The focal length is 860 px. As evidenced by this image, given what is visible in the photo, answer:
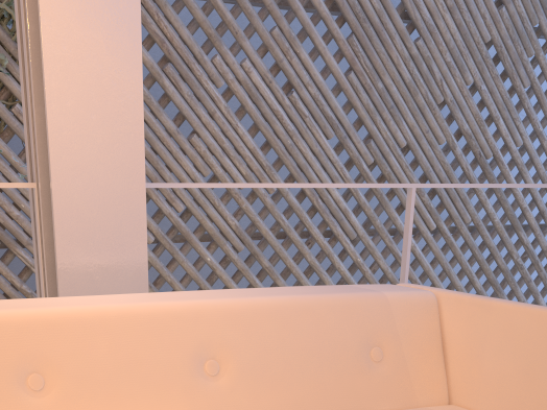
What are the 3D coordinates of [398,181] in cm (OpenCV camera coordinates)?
(50, -8, 383)

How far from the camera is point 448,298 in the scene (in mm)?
1246

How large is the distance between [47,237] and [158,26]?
6.13 feet

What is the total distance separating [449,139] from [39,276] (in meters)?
2.69

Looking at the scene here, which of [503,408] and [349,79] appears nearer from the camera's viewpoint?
[503,408]

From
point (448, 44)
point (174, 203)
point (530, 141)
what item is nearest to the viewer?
point (174, 203)

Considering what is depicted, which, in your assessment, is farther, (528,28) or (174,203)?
(528,28)

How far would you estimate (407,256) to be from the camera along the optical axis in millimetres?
1796

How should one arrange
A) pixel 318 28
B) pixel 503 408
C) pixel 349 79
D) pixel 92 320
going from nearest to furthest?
pixel 92 320, pixel 503 408, pixel 349 79, pixel 318 28

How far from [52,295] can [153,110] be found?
70.8 inches

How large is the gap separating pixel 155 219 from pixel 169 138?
0.88 ft

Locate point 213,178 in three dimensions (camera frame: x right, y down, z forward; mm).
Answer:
(-220, -84, 3402)

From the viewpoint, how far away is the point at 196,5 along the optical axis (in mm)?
3287

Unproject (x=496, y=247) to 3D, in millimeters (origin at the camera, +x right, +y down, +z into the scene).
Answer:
(995, 197, 4136)

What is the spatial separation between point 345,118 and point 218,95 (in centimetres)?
55

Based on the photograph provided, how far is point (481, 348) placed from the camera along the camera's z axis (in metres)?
1.18

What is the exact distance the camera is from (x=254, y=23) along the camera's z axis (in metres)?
3.41

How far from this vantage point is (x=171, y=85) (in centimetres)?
324

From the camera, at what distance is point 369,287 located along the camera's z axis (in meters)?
1.29

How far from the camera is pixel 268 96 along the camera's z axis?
3.45 meters

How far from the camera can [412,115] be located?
3.84 m

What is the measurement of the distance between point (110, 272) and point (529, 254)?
3184 mm

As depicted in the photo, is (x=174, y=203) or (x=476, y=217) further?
(x=476, y=217)
